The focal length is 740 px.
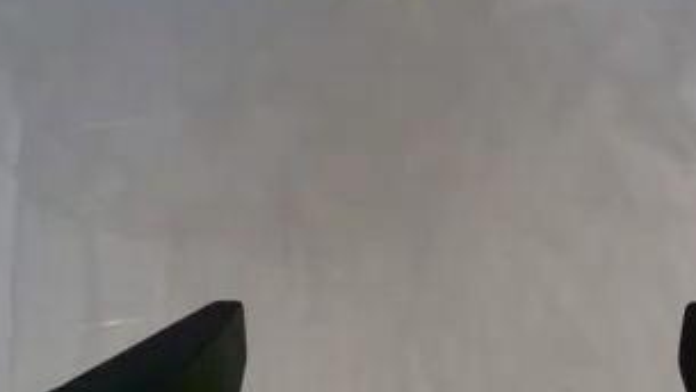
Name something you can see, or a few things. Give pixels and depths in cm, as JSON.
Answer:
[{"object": "bare tabletop", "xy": [459, 386], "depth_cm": 16.3}]

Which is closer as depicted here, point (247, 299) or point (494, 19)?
point (247, 299)

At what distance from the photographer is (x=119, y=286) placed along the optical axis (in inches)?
7.02

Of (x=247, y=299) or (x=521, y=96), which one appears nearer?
(x=247, y=299)

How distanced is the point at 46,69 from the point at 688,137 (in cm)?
19.5

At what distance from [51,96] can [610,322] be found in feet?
0.55

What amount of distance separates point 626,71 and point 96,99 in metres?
0.17

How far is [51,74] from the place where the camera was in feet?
0.74

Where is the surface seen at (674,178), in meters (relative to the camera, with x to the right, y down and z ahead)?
(0.092, -0.005, 0.206)

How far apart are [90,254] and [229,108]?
61mm

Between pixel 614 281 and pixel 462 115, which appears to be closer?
pixel 614 281

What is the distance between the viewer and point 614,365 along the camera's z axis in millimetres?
167

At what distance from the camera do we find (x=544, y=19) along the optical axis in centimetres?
25.2

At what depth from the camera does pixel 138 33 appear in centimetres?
24.1

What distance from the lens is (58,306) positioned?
17.4 cm

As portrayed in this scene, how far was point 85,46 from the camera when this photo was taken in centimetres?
23.6

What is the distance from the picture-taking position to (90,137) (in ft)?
0.69

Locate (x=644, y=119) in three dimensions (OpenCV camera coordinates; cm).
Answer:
(9.0, -2.3, 22.1)
